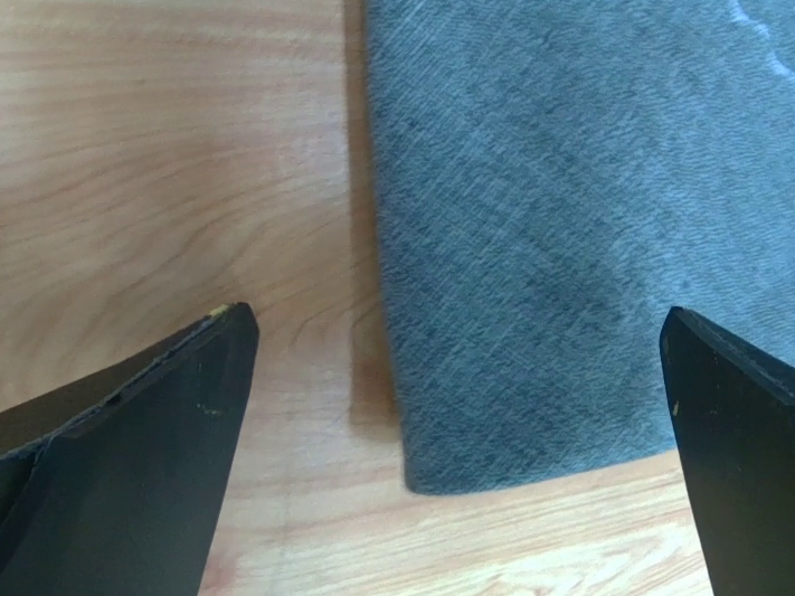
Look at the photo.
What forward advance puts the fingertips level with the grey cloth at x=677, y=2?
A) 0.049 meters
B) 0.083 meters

B)

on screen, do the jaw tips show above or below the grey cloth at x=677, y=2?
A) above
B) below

B)

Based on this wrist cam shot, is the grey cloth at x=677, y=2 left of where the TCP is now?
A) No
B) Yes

A)

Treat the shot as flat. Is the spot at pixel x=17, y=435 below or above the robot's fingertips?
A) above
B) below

B)

